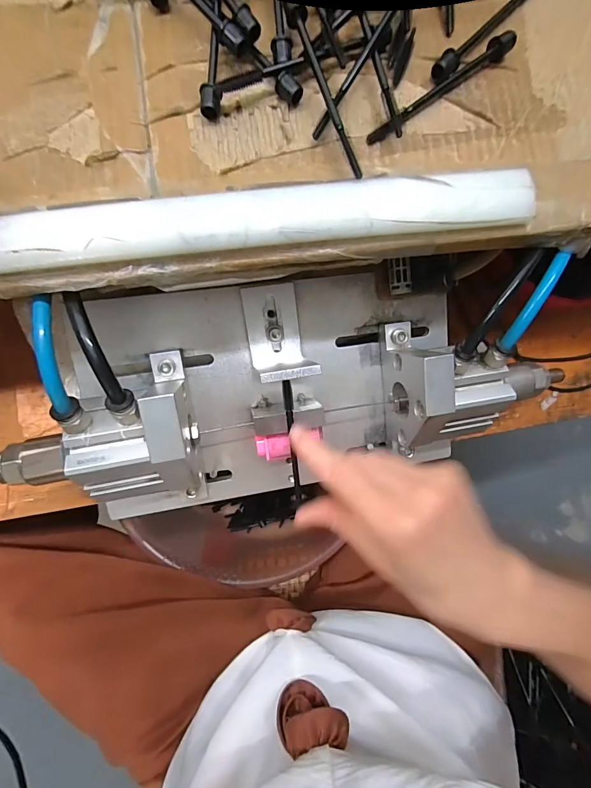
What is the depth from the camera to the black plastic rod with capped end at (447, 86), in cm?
19.9
